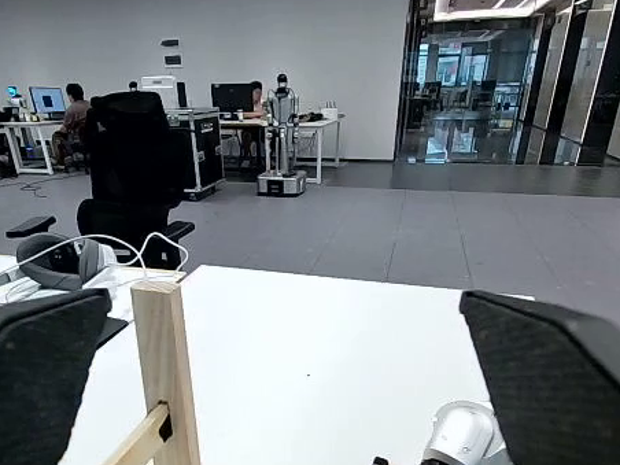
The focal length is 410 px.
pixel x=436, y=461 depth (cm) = 33
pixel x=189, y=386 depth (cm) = 30
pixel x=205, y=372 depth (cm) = 56
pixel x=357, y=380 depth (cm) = 55
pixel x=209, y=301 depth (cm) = 76
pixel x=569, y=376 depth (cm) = 6
